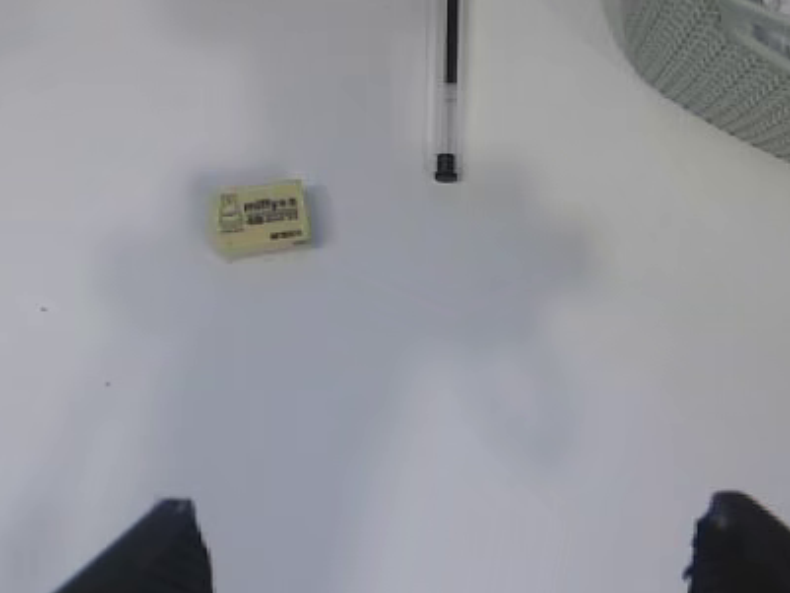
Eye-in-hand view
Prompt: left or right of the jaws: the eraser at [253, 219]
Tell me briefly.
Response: Relative to the end effector, the eraser at [253, 219] falls on the left.

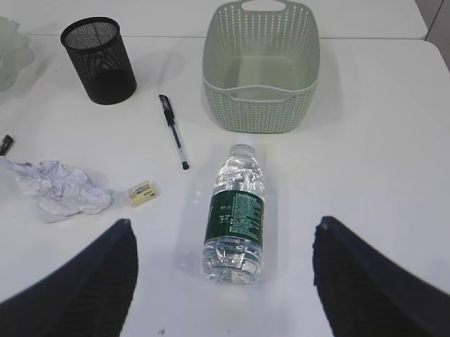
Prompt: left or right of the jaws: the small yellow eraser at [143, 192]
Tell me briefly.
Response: Relative to the end effector, the small yellow eraser at [143, 192] falls on the left.

